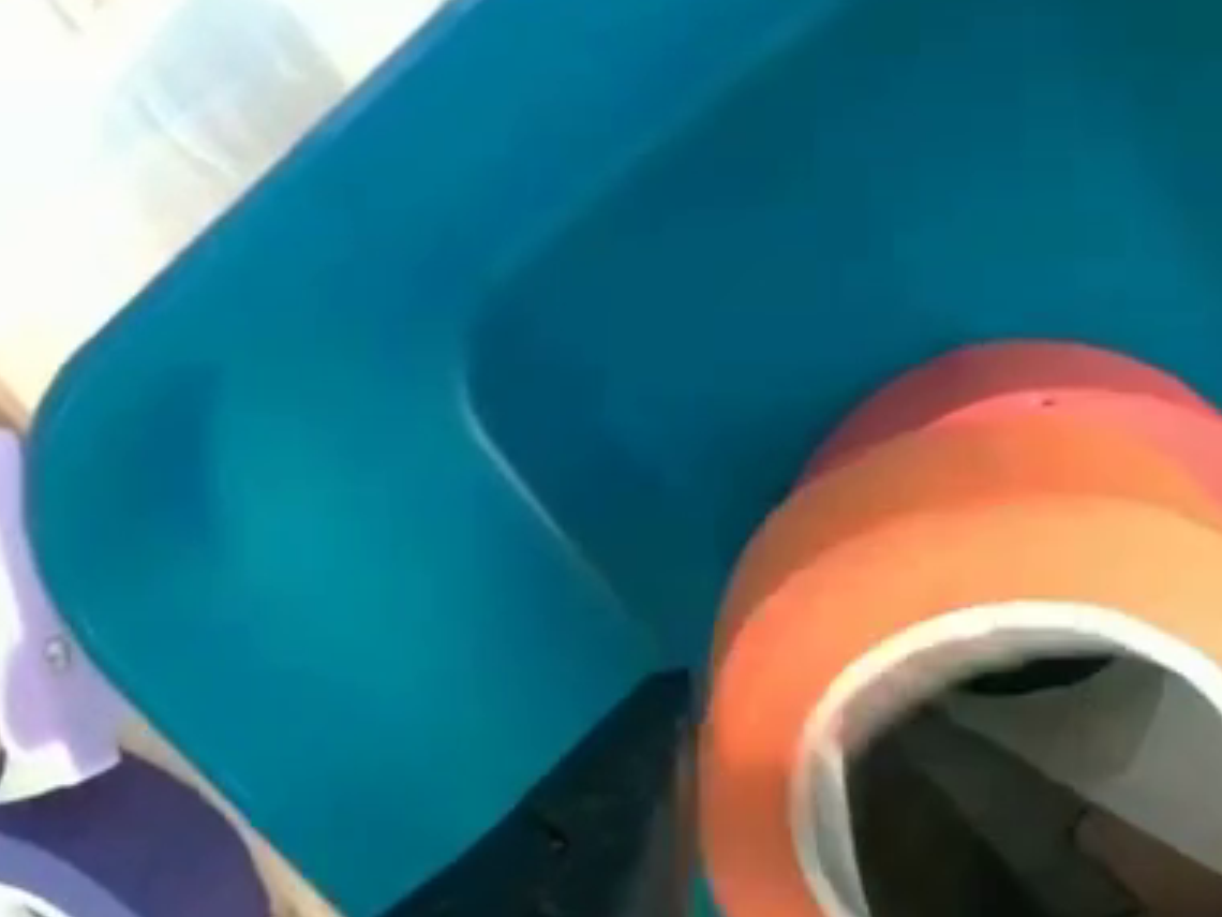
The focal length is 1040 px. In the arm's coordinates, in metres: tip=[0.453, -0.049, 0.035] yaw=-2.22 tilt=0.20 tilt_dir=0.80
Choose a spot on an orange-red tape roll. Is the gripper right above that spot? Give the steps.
Orange-red tape roll: pixel (1046, 648)
Spot straight below the gripper: (784, 705)
Gap right in the image ≈ 0.023 m
Gap up in the image ≈ 0.016 m
Image right, in the arm's axes = (cos(yaw), sin(yaw)) = (cos(-2.22), sin(-2.22)) = (-0.605, -0.797)
Image up, in the arm's axes = (-sin(yaw), cos(yaw)) = (0.797, -0.605)
Move = gap right × image right + gap up × image up = 0.023 × (-0.605, -0.797) + 0.016 × (0.797, -0.605) = (-0.001, -0.028) m
Goal = tip + move = (0.453, -0.049) + (-0.001, -0.028) = (0.452, -0.077) m
Distance to move = √((-0.001)² + (-0.028)²) = 0.028 m
Lined up (within 0.02 m)? 0.028 ≥ 0.02, so no
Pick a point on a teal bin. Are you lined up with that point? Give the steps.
Teal bin: pixel (374, 371)
Spot straight below the gripper: (784, 705)
Gap right in the image ≈ -0.052 m
Gap up in the image ≈ 0.031 m
Image right, in the arm's axes = (cos(yaw), sin(yaw)) = (cos(-2.22), sin(-2.22)) = (-0.605, -0.797)
Image up, in the arm's axes = (-sin(yaw), cos(yaw)) = (0.797, -0.605)
Move = gap right × image right + gap up × image up = -0.052 × (-0.605, -0.797) + 0.031 × (0.797, -0.605) = (0.056, 0.023) m
Goal = tip + move = (0.453, -0.049) + (0.056, 0.023) = (0.509, -0.026) m
Distance to move = √(0.056² + 0.023²) = 0.061 m
Lined up (within 0.02 m)? 0.061 ≥ 0.02, so no
